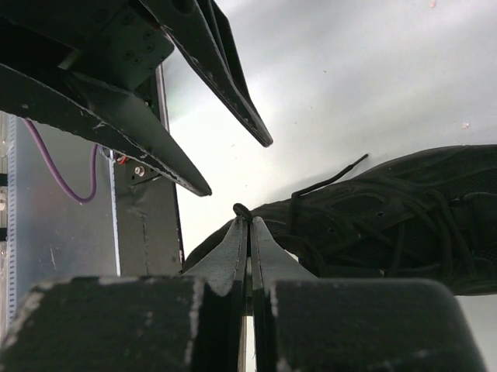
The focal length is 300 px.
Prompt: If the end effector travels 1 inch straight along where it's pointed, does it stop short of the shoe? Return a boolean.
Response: False

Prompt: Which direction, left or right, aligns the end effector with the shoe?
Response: Right.

